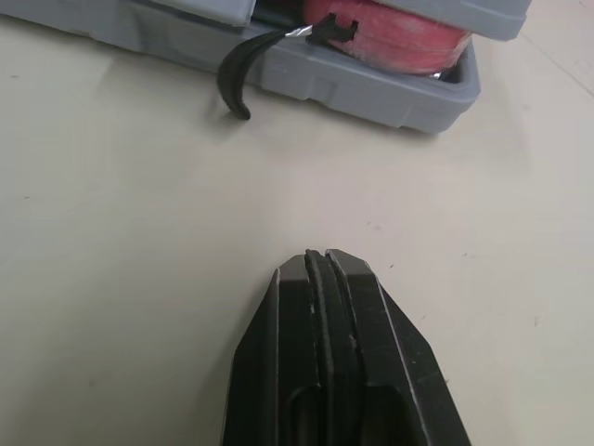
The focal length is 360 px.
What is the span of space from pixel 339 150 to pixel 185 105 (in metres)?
0.05

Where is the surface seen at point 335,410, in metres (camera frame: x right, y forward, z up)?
(0.006, 0.055, -0.028)

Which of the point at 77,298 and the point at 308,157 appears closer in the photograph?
the point at 77,298

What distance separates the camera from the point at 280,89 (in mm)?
121

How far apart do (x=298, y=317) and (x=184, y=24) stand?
9.4cm

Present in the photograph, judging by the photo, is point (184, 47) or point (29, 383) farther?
point (184, 47)

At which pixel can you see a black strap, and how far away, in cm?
(237, 79), 9.9 cm

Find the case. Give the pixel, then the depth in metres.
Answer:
[371,89], 0.117 metres

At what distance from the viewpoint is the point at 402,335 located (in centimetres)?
6.4

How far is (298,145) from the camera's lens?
123 millimetres

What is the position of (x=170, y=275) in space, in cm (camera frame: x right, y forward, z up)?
(-3.3, 9.5, -1.3)

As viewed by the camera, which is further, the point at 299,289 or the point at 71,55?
the point at 71,55

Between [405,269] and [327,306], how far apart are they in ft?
0.18

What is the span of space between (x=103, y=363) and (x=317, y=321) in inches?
2.08

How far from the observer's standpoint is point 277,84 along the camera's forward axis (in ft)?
0.39

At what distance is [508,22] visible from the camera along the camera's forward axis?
0.321 feet

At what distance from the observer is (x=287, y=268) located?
0.08m

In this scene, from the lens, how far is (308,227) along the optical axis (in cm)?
10.9

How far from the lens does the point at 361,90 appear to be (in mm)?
118
